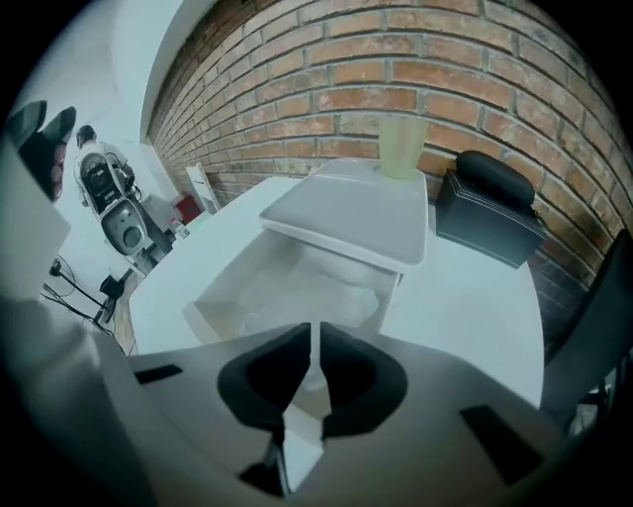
The z-distance from the camera to the spot at x=325, y=181 is 0.231 meters.
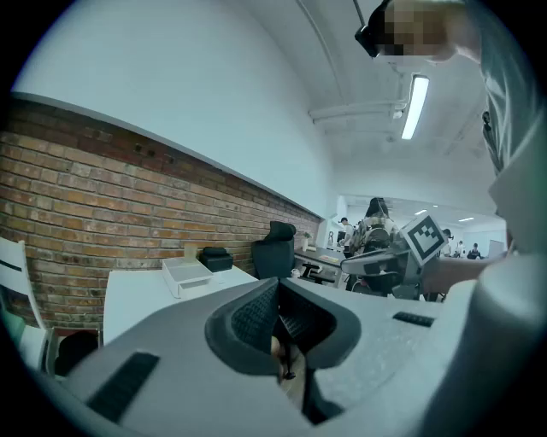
The z-distance from the camera to the spot at x=190, y=146 is 0.519 meters.
